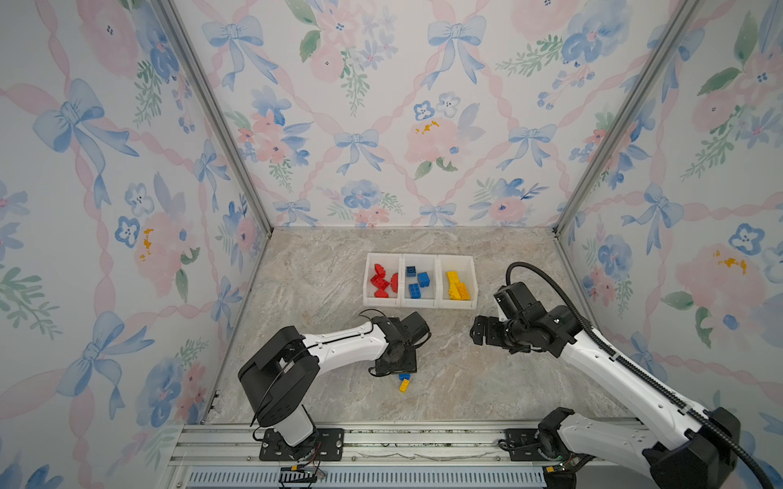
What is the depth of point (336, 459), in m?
0.738
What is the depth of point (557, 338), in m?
0.521
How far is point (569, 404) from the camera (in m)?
0.819
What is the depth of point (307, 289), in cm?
105.1
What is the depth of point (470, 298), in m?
1.007
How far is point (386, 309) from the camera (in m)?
1.003
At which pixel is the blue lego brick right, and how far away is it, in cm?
(423, 278), 105.2 cm
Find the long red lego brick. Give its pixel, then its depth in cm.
(379, 280), 105.1 cm
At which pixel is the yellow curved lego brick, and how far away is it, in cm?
(464, 295), 101.1 cm
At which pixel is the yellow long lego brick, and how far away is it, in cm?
(454, 295), 100.4 cm
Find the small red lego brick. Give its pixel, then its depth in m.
(381, 293), 1.035 m
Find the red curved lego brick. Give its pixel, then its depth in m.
(380, 274), 1.069 m
